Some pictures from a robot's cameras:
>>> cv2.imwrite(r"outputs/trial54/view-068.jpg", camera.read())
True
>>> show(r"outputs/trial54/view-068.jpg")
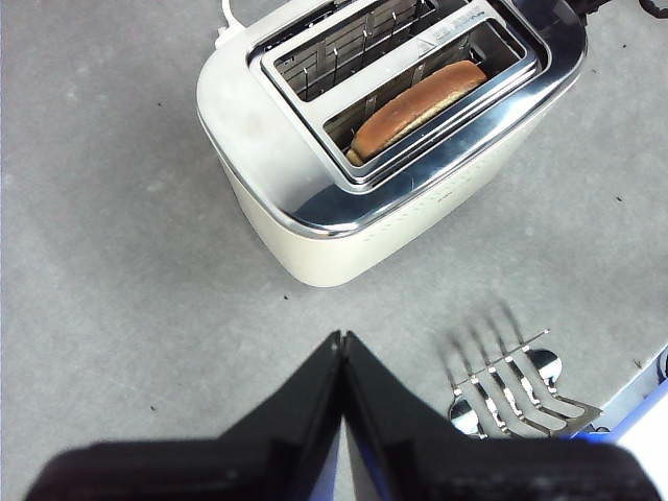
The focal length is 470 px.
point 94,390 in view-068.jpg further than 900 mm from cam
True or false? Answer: False.
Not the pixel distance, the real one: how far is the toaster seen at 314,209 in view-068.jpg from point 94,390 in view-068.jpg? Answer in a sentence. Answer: A string stretched from the toaster seen at 314,209 in view-068.jpg to point 94,390 in view-068.jpg would measure 286 mm.
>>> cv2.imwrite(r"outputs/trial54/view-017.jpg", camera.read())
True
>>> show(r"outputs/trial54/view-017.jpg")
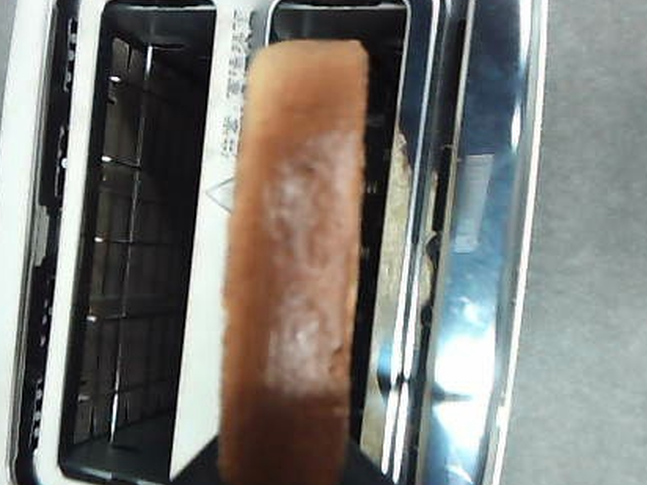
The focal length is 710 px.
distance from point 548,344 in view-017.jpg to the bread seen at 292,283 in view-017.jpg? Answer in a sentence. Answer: Taking depth into account, point 548,344 in view-017.jpg and the bread seen at 292,283 in view-017.jpg are 286 mm apart.
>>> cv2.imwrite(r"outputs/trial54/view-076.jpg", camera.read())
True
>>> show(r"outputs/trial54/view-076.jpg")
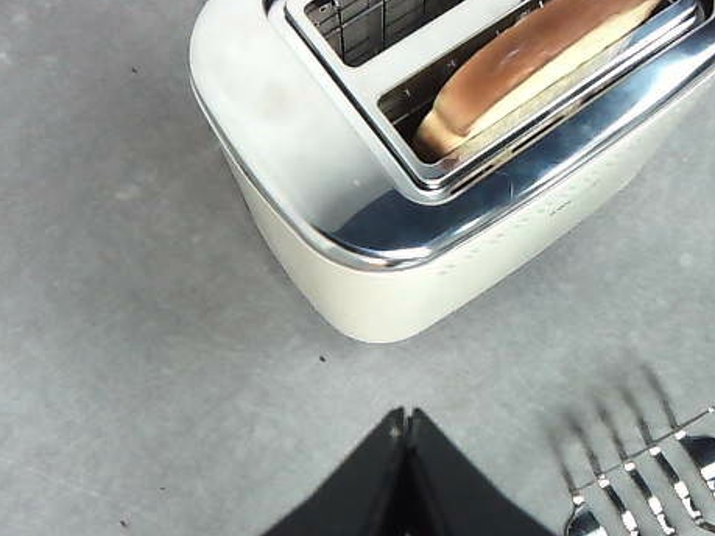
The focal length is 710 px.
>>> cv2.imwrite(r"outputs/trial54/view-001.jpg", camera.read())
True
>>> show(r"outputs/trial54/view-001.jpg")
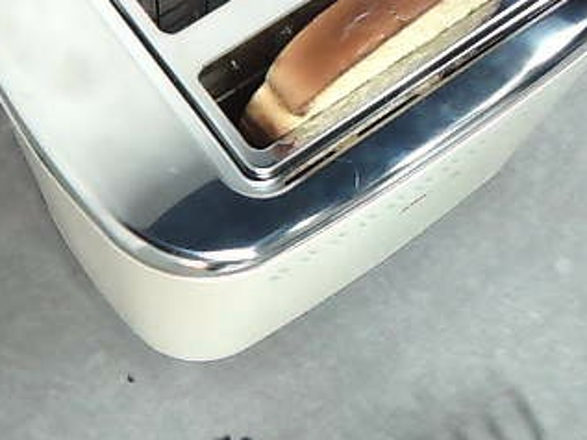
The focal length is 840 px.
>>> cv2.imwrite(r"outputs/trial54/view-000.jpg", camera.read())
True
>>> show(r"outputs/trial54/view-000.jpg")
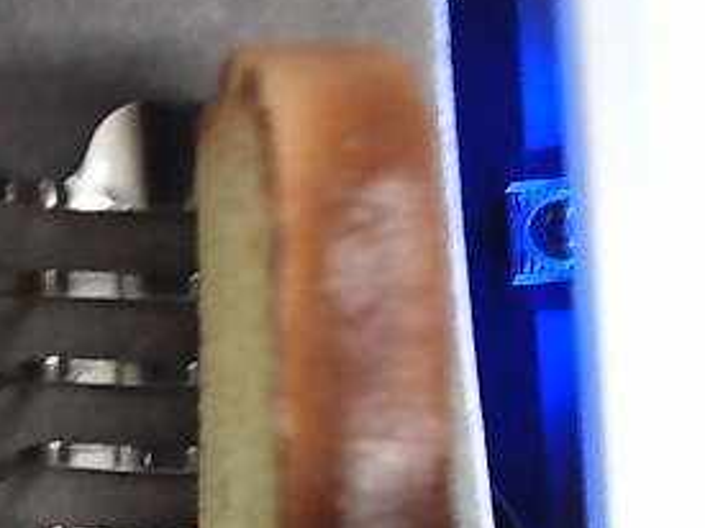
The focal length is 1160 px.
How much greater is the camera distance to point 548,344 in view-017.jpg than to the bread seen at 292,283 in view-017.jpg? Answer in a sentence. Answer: The front-to-back separation from the bread seen at 292,283 in view-017.jpg back to point 548,344 in view-017.jpg is 260 mm.
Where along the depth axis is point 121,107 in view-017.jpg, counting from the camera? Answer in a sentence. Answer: The distance from the camera to point 121,107 in view-017.jpg is 227 mm.
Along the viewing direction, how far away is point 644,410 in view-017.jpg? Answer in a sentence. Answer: From the lens, point 644,410 in view-017.jpg is about 336 mm away.
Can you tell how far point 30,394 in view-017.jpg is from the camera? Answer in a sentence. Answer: Measured from the camera, point 30,394 in view-017.jpg is 213 mm away.
